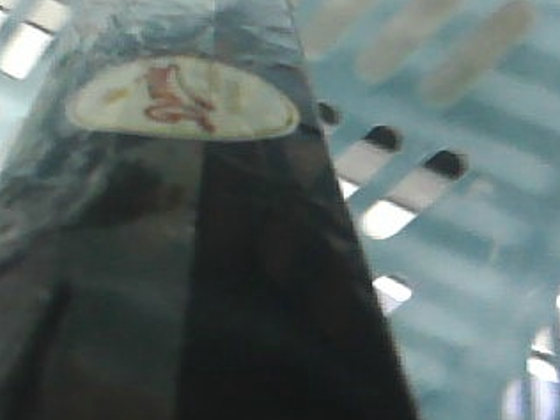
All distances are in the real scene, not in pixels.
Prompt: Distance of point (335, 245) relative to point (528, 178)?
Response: It's about 17cm.

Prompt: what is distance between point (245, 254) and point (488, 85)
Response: Looks like 18cm.

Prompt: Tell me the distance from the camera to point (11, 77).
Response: About 28cm from the camera.

